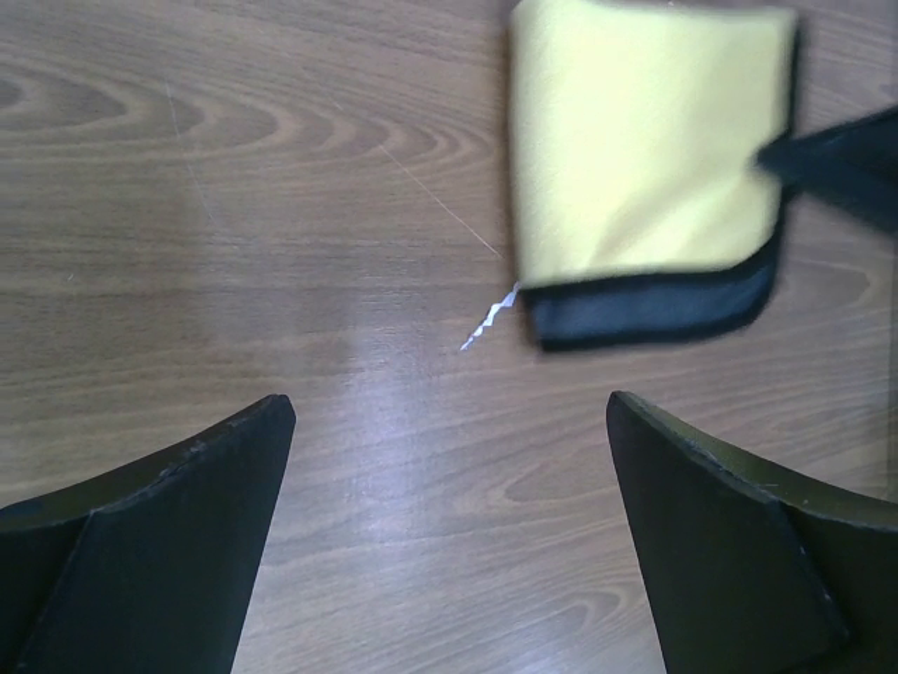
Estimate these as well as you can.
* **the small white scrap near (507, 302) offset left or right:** 2.8 cm right
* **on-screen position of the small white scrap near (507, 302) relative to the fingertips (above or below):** above
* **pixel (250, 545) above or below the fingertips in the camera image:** below
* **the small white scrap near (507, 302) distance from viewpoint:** 25.7 cm
